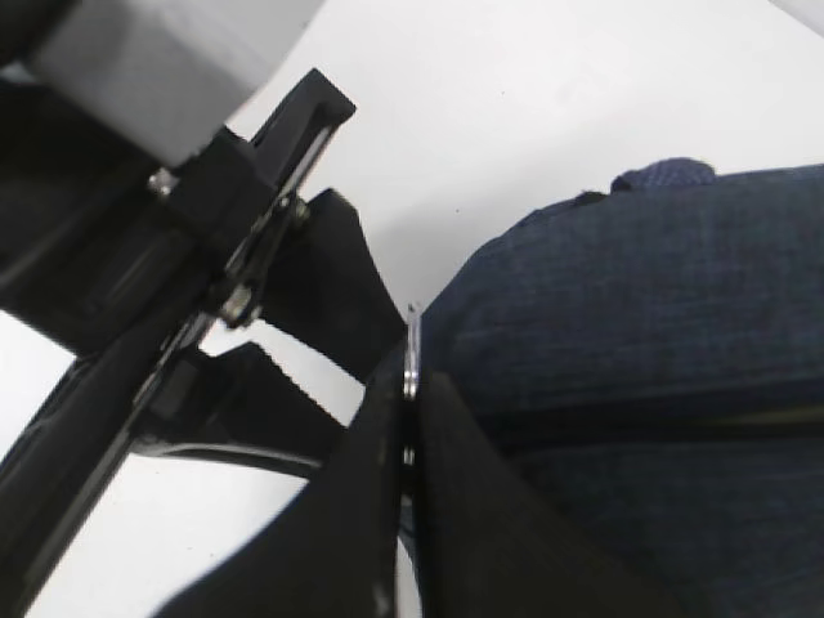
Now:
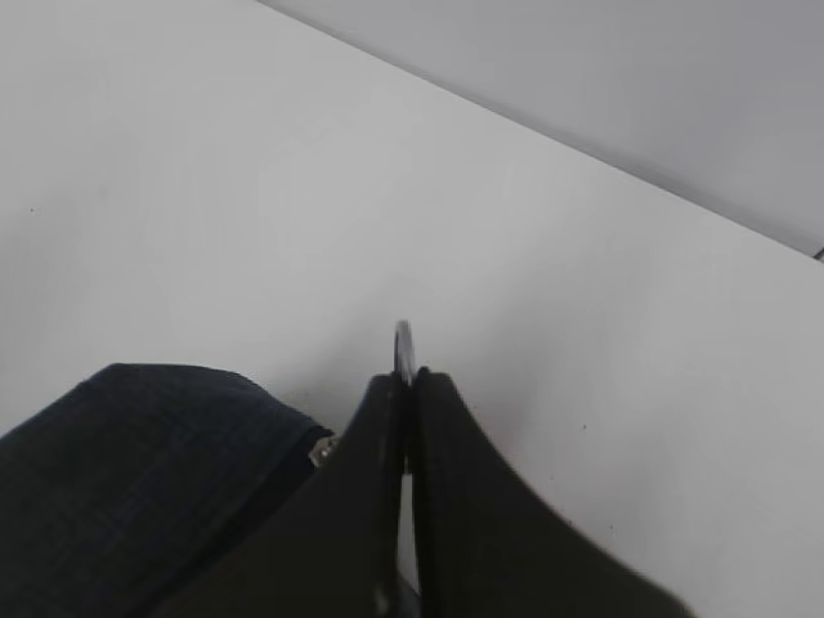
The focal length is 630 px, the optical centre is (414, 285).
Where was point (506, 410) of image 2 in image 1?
out of view
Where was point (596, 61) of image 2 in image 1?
out of view
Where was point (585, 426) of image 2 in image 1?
out of view
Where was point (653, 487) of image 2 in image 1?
out of view
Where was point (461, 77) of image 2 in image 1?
out of view
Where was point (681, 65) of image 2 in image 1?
out of view
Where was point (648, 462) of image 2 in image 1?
out of view
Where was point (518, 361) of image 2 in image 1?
out of view
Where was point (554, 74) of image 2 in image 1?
out of view
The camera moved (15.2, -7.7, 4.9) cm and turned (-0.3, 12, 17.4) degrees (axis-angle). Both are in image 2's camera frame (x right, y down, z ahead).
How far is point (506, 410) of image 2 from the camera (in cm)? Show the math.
Match in image 1: out of view, so can't triangulate
Estimated depth ≈ 30.9 cm
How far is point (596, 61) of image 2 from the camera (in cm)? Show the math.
Match in image 1: out of view, so can't triangulate
Estimated depth ≈ 34.3 cm
